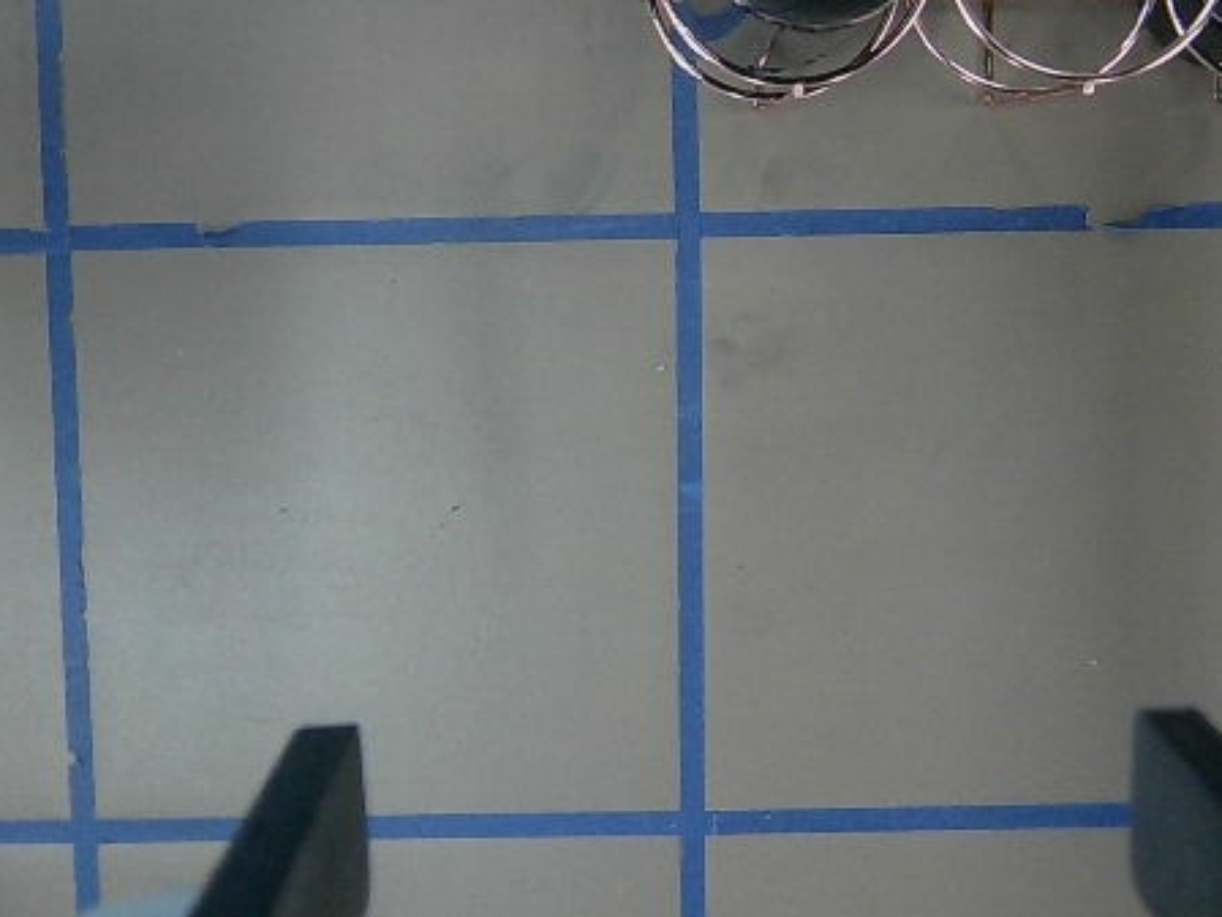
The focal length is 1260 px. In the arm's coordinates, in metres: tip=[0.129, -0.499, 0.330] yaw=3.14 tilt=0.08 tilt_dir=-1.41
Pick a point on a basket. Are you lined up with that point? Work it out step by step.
Basket: at (1049, 39)
Going straight down, the gripper lands at: (691, 419)
Gap right in the picture: about 0.139 m
Gap up in the picture: about 0.145 m
Picture right, in the arm's axes = (cos(yaw), sin(yaw)) = (cos(3.14), sin(3.14)) = (-1.000, 0.002)
Picture up, in the arm's axes = (-sin(yaw), cos(yaw)) = (-0.002, -1.000)
Move = gap right * picture right + gap up * picture up = 0.139 * (-1.000, 0.002) + 0.145 * (-0.002, -1.000) = (-0.139, -0.145) m
Goal = tip + move = (0.129, -0.499) + (-0.139, -0.145) = (-0.010, -0.644) m
Length of the move = sqrt((-0.139)^2 + (-0.145)^2) = 0.201 m
Lined up (within 0.02 m)? 0.201 >= 0.02, so no
